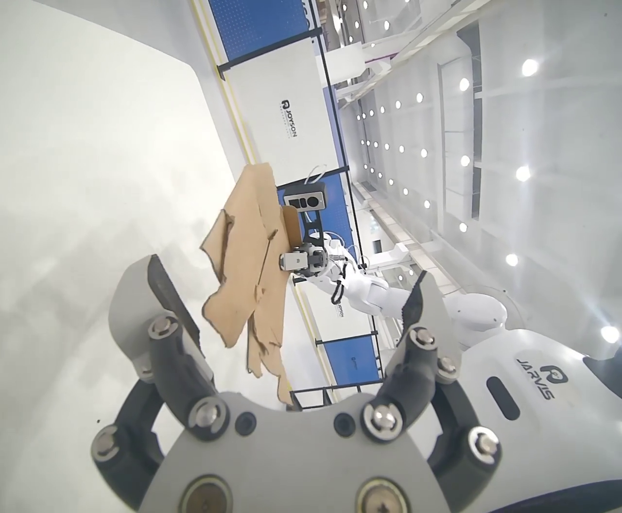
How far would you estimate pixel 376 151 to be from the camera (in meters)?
6.637

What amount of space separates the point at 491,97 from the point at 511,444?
5.231 m

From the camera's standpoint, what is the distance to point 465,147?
429.1 centimetres

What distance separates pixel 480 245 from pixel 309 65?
449.4 centimetres

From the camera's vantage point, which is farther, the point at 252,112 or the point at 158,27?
the point at 252,112

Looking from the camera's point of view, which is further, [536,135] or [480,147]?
[480,147]

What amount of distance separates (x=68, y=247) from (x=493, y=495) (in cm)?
59.6

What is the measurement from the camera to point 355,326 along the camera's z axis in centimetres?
423.6

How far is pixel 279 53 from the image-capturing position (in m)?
2.392

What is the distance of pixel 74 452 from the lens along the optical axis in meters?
0.166

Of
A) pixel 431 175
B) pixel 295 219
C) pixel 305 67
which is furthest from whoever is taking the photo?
pixel 431 175

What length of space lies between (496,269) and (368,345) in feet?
9.513

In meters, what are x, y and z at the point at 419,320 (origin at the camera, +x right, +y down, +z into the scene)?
(0.048, 0.023, 0.089)

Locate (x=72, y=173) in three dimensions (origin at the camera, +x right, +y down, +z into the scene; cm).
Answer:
(-22.5, -8.8, 21.8)

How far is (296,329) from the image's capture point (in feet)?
10.869

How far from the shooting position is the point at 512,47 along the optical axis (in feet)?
9.663

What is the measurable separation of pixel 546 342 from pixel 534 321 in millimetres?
4990

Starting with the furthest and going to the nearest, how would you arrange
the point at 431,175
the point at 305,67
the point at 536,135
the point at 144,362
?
1. the point at 431,175
2. the point at 536,135
3. the point at 305,67
4. the point at 144,362

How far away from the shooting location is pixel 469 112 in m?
3.985

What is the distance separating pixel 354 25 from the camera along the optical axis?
4.290m

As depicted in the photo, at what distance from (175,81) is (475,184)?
17.980 feet

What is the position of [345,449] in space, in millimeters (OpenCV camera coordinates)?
(11, 44, 53)

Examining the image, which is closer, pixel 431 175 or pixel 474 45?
pixel 474 45
